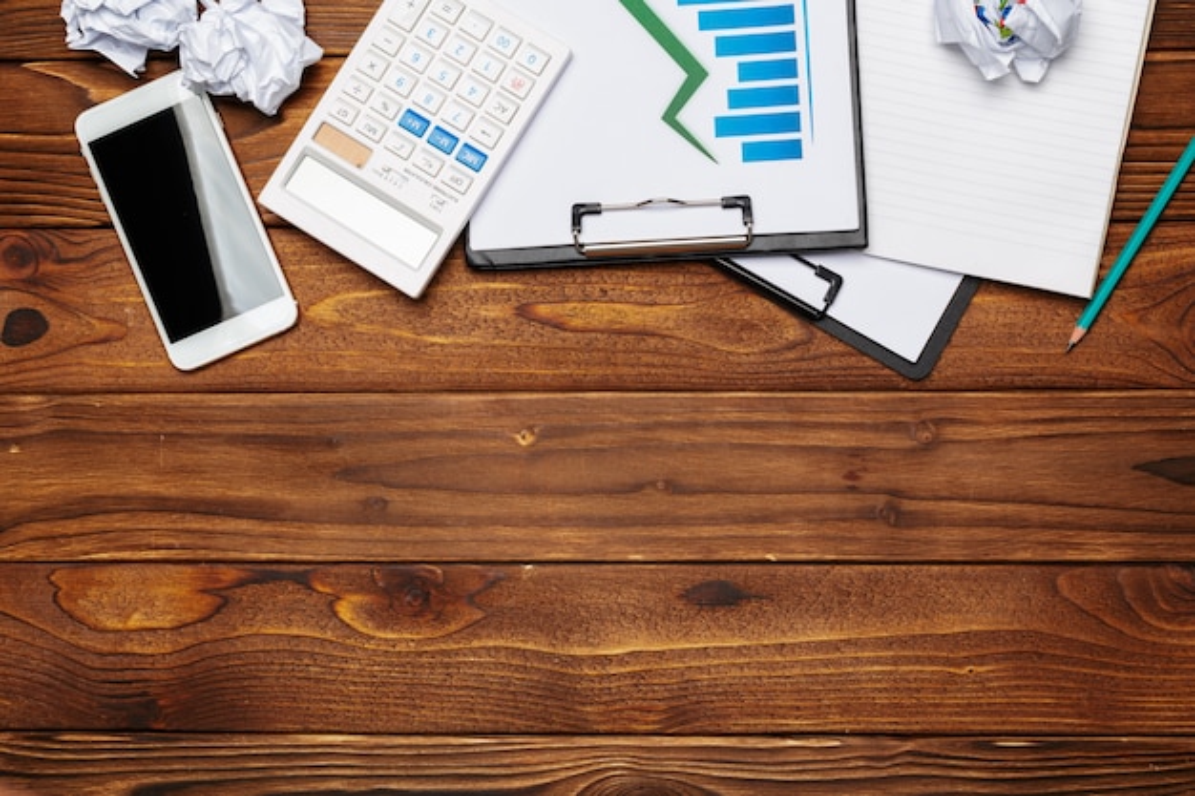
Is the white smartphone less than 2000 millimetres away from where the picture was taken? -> yes
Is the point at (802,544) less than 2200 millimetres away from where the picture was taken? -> yes
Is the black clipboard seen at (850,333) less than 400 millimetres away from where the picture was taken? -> no
